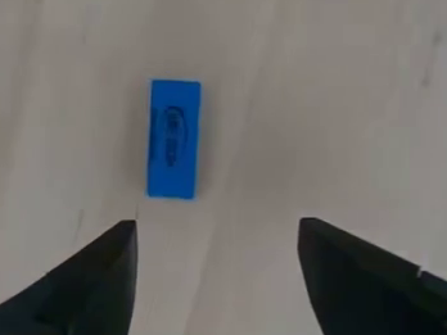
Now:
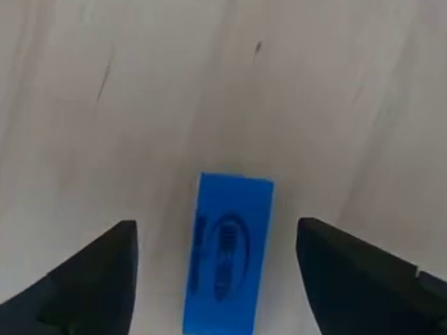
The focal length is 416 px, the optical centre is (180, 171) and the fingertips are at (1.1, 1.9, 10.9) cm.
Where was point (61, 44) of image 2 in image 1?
out of view
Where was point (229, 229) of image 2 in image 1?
[172, 115]
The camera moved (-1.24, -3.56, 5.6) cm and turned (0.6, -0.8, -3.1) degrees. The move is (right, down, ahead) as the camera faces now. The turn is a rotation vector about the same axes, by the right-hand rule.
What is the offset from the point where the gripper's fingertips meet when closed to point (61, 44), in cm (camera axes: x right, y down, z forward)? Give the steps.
Same point in image 1: out of view, so can't triangulate
Depth by eye ≈ 11.4 cm
Right of the camera = (x − centre x) × depth / focal length = (61 − 180) × 11.4 / 416 = -3.3 cm
Down from the camera = (y − centre y) × depth / focal length = (44 − 171) × 11.4 / 416 = -3.5 cm
Offset = (right, down, depth) − fingertips = (-3.3, -3.5, 11.4) − (1.1, 1.9, 10.9) = (-4.4, -5.4, 0.5) cm
Would the fingertips close on that exact spot? no
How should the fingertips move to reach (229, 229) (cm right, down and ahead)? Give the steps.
Same point in image 1: (172, 115)
Lens distortion: small
With the camera's turn undone = (172, 115) rotated by (-0.6, 0.8, 3.1) degrees = (181, 119)
Parallax in y = 119 − 229 = -110 px
Pixels from centre = 119 − 171 = -52 px
Depth = (focal length × move down − pixels from centre × move ahead) / parallax = (416 × (-3.56) − (-52) × 5.6) / (-110) = (-1480.96 − (-291.2)) / (-110) = -1189.76 / (-110) = 10.8 cm
Right of the camera = (x − centre x) × depth / focal length = (229 − 180) × 10.8 / 416 = 1.3 cm
Down from the camera = (y − centre y) × depth / focal length = (229 − 171) × 10.8 / 416 = 1.5 cm
Offset = (right, down, depth) − fingertips = (1.3, 1.5, 10.8) − (1.1, 1.9, 10.9) = (0.2, -0.4, -0.1) cm
Would the fingertips close on that exact spot? yes
